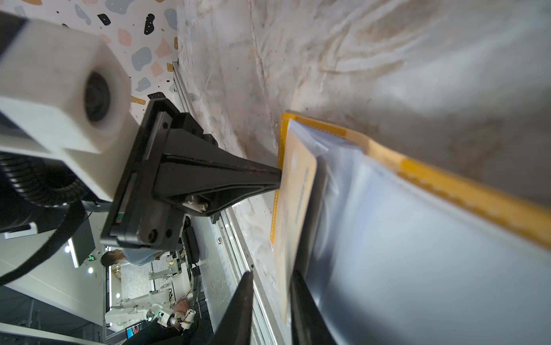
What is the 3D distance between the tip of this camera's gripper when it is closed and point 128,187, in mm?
100

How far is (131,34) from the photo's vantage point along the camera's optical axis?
436 mm

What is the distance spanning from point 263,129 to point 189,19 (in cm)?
27.4

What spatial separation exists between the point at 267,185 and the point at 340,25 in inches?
3.65

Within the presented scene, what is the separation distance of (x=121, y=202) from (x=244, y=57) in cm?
14.2

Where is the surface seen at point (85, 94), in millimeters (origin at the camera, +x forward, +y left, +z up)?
(73, 71, 27)

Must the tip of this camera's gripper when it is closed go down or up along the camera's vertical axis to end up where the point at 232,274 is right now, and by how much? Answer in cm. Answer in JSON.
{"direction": "down", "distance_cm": 9.9}

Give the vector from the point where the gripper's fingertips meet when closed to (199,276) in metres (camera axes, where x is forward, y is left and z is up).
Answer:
(0.574, 0.248, -0.291)

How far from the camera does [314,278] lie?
0.277 feet

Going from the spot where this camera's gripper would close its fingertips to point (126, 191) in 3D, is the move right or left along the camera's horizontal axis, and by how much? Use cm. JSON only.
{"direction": "left", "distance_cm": 8.9}

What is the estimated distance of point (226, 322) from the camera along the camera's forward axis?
0.064 metres

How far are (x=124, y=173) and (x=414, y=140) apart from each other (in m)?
0.158

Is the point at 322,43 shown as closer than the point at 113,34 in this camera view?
Yes

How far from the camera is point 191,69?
1.136 ft

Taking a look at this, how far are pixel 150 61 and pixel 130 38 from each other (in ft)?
0.176

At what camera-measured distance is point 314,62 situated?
0.106 meters

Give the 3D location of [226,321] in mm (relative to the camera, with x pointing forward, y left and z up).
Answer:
(65, 15, -47)

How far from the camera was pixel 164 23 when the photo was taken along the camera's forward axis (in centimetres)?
44.5

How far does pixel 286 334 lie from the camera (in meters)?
0.185

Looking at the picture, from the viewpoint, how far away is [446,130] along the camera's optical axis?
63 millimetres

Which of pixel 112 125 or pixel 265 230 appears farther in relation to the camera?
pixel 265 230

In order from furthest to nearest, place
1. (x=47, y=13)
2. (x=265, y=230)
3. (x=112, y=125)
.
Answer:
(x=47, y=13)
(x=265, y=230)
(x=112, y=125)

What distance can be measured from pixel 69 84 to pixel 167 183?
64mm

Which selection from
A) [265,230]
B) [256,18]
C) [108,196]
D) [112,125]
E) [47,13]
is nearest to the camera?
[112,125]

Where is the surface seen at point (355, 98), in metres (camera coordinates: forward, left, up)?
(0.088, -0.039, 0.031)

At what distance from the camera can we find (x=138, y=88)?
517mm

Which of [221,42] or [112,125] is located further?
[221,42]
